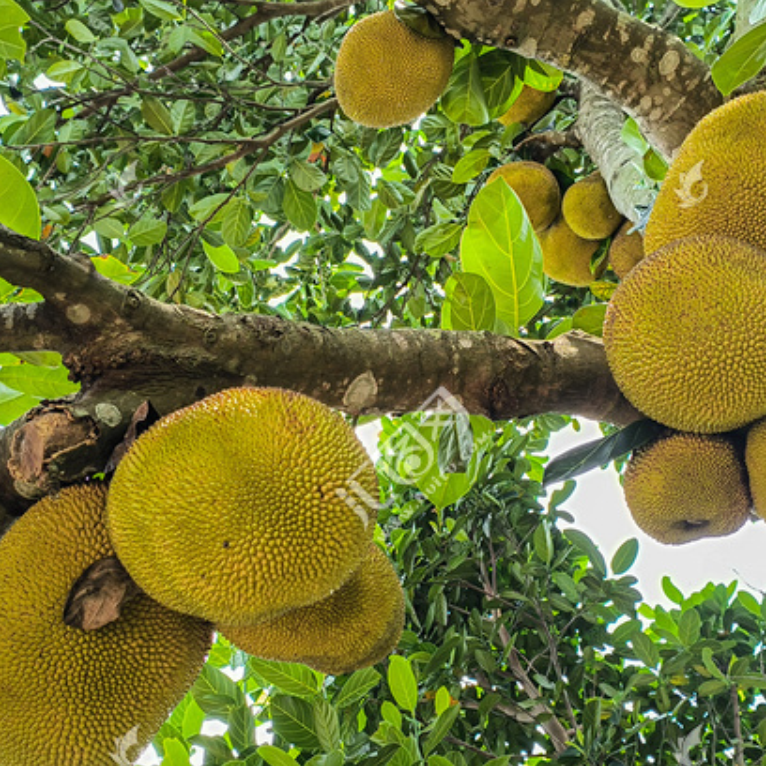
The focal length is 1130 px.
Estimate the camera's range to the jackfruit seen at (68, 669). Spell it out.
One hundred twenty-seven centimetres
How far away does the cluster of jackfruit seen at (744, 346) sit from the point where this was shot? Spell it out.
One hundred fifty-six centimetres
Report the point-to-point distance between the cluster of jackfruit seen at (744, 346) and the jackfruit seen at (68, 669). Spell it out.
Ninety-eight centimetres
